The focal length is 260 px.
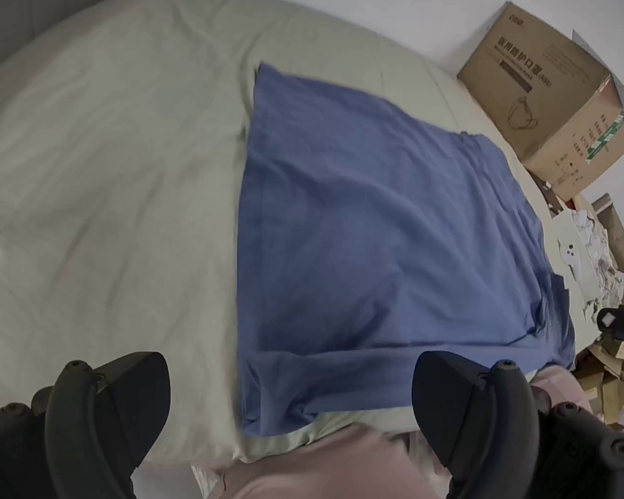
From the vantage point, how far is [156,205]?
19.4 centimetres

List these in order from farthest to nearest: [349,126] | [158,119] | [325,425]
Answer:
[349,126] > [158,119] > [325,425]

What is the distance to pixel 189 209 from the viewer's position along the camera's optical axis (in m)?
0.204

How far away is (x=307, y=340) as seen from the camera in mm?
193

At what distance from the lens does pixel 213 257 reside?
19.6 cm

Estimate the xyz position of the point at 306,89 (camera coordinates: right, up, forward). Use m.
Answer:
(-0.004, 0.229, 0.336)

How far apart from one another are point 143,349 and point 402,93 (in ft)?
2.035

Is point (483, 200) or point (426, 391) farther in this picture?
point (483, 200)

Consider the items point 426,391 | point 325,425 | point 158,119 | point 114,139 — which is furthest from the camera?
point 158,119

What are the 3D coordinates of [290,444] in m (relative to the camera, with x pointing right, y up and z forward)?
(-0.013, -0.139, 0.156)

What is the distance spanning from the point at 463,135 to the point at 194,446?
2.101ft

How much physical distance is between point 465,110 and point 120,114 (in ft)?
2.854

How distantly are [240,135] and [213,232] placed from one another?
12.3cm

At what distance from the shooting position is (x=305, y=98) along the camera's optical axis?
1.070ft

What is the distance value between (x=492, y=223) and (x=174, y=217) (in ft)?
1.461

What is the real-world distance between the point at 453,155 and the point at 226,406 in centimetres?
50.4

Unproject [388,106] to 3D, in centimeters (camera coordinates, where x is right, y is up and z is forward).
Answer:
(13.1, 23.3, 38.5)

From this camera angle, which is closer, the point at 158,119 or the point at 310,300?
the point at 310,300

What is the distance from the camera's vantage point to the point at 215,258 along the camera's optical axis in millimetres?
196

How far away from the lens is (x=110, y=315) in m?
0.146

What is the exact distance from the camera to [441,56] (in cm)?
89.3

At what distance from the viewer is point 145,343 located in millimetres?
149

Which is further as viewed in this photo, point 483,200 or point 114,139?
point 483,200
